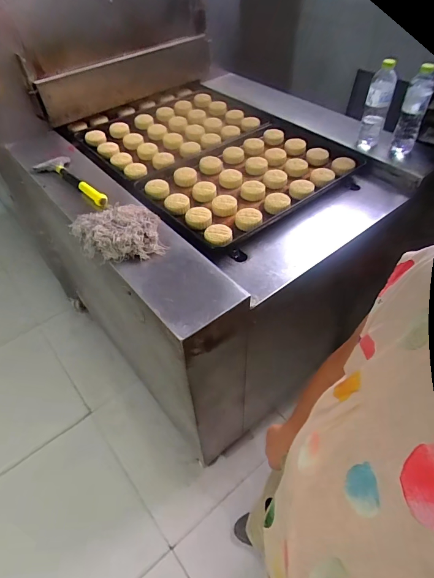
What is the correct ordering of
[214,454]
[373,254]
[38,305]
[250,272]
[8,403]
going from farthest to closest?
[38,305] > [8,403] > [214,454] > [373,254] > [250,272]

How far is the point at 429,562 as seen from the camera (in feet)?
0.72

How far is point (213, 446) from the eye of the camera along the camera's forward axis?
122.2 centimetres

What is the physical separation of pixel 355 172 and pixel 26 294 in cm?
162.4

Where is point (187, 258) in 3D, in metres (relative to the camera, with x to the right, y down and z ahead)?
(-0.068, -0.071, 0.834)

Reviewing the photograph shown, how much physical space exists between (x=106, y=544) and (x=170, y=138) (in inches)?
54.57

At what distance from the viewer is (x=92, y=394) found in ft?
5.09

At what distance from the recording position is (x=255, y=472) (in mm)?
1344

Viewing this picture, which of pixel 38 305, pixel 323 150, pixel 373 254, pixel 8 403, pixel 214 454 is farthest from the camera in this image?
pixel 38 305

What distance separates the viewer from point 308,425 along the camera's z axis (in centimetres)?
35.3

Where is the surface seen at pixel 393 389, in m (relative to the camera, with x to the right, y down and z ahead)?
(0.134, 0.076, 0.272)

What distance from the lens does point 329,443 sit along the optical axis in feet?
1.02

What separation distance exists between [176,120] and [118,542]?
148.7cm

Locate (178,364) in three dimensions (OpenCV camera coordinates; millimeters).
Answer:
(-84, 163, 769)

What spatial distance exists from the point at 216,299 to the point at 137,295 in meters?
0.17

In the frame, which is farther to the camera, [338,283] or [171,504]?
[171,504]

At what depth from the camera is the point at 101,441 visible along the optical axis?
141.3 centimetres

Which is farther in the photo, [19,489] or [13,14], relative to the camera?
[19,489]

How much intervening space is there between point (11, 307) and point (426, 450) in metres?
1.94

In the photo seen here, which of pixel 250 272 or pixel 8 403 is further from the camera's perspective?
pixel 8 403

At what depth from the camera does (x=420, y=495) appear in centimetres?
24.1

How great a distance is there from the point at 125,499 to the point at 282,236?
3.506ft

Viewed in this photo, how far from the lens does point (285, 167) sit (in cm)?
114.7
